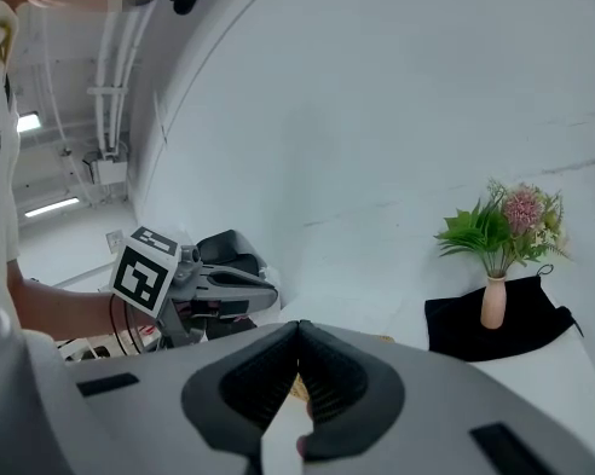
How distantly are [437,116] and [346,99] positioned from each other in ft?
0.821

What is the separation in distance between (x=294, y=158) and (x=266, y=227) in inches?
12.91

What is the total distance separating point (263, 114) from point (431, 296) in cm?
86.3

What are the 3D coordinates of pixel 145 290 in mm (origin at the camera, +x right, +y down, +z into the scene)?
(-153, 54, 151)

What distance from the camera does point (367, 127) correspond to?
43.4 centimetres

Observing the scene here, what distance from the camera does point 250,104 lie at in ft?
2.126

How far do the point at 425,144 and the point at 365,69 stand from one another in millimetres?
265

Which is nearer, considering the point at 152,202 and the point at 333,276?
the point at 333,276

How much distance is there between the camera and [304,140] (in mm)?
564

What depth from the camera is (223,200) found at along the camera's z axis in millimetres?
959

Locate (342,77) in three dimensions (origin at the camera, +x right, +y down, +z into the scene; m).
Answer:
(0.130, -0.463, 0.418)

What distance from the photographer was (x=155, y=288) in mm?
154

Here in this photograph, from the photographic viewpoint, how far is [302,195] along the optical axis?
2.073 feet

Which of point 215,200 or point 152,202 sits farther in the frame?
point 152,202

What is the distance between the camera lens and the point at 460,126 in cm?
29.5

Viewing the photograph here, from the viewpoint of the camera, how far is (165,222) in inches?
74.82

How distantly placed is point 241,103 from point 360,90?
538mm

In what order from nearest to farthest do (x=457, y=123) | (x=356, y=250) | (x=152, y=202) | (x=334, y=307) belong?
(x=457, y=123) → (x=356, y=250) → (x=334, y=307) → (x=152, y=202)

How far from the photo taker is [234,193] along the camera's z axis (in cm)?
88.2

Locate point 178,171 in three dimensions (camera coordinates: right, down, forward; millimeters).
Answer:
(-954, -526, 1267)

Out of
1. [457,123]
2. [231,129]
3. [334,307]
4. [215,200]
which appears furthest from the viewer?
[215,200]

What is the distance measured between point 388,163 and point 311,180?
0.832 ft

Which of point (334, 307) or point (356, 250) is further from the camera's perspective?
point (334, 307)
